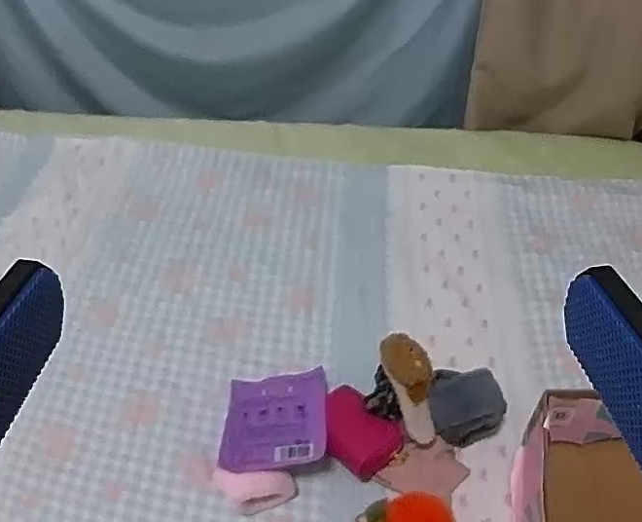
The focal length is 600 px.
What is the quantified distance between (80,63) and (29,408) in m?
0.892

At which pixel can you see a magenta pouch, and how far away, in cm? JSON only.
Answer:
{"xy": [363, 429], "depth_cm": 61.9}

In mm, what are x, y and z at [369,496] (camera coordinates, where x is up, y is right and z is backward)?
(-254, 50, -607)

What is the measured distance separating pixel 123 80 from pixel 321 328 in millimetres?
843

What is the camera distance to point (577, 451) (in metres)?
0.610

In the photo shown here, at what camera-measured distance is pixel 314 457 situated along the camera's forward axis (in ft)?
1.903

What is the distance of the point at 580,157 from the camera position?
100.9 cm

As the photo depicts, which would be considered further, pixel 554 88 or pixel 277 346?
pixel 554 88

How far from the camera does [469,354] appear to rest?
73.1 centimetres

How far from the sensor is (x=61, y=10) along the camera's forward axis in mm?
1161

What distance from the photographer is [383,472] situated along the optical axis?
621 mm

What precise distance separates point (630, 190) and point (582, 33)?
0.280 m

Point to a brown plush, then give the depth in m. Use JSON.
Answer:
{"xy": [407, 364], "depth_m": 0.637}

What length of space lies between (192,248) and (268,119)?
0.566 m

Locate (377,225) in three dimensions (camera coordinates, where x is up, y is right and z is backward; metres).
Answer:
(0.052, 0.084, -0.889)

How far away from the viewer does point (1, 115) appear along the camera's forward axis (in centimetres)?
107.7

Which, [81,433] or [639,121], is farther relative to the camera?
[639,121]

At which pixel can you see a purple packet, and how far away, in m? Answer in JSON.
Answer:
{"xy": [275, 420], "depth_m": 0.624}

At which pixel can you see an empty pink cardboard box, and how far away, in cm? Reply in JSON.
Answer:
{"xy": [589, 496], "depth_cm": 56.7}

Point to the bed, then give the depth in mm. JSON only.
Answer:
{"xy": [220, 242], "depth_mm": 858}

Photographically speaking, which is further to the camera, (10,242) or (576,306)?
(10,242)

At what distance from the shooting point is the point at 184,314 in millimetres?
768

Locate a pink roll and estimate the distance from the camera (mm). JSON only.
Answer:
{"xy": [256, 491], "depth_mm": 592}
